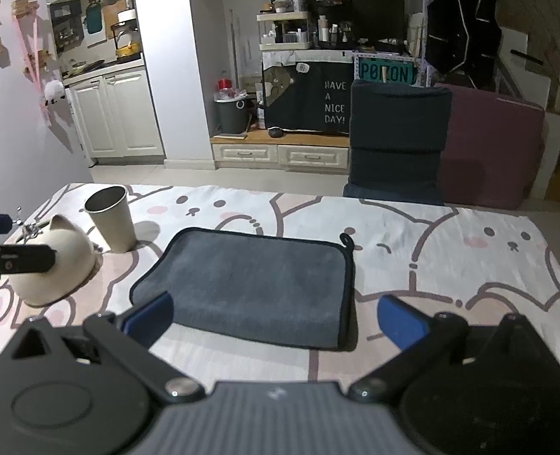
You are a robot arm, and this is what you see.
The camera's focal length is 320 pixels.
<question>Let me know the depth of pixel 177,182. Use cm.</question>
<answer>Estimated at 227.2 cm.</answer>
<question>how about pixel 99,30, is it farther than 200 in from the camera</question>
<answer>no</answer>
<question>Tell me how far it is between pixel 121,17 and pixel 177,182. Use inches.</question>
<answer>The distance is about 55.1 in.</answer>
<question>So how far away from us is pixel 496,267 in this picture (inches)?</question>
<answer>Roughly 17.1 in from the viewpoint.</answer>
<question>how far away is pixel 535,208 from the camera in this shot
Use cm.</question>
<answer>174.6 cm from the camera.</answer>
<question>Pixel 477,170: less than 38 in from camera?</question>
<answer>no</answer>
